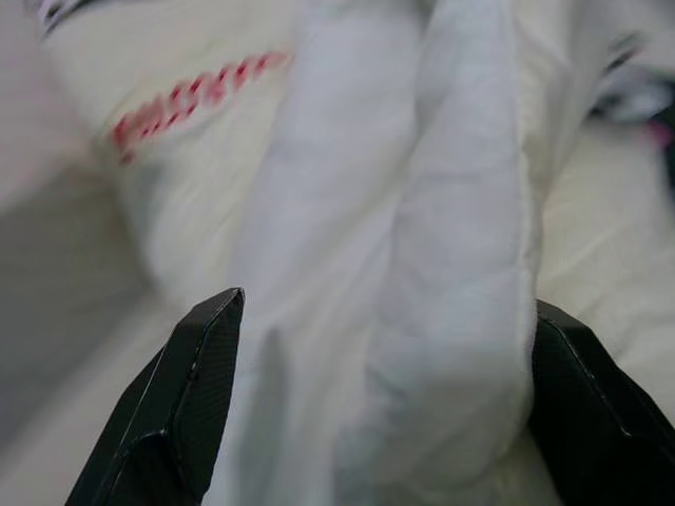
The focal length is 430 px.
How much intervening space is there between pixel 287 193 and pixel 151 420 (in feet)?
0.343

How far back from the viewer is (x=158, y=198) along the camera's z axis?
0.246m

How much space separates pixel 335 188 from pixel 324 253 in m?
0.025

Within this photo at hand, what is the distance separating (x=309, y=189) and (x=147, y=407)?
10.2 cm

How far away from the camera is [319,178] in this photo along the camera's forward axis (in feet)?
0.519

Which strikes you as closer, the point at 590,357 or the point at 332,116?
the point at 590,357

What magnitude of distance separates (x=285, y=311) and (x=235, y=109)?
16.8 cm

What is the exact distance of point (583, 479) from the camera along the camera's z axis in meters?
0.071

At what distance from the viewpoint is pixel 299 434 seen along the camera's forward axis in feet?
0.391

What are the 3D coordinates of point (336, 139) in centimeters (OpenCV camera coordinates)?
(0.0, -4.0, 16.4)

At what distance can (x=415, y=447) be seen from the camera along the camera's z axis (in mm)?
74

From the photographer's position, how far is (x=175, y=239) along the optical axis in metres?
0.230

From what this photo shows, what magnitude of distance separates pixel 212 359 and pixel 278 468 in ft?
0.188

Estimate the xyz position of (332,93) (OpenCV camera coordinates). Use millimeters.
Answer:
(-2, -61, 173)

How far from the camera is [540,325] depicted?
0.081 m

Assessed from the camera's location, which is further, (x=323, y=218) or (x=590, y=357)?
(x=323, y=218)

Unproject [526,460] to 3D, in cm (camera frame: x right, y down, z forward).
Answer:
(3.5, 4.0, 7.9)

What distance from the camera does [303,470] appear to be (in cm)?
11.7

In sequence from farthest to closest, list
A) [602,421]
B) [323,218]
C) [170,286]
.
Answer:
[170,286]
[323,218]
[602,421]

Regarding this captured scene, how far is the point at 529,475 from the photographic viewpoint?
7.9cm

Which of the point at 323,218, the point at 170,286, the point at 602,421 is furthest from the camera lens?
the point at 170,286

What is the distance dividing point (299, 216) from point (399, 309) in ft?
0.249

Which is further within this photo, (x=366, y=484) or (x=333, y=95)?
(x=333, y=95)
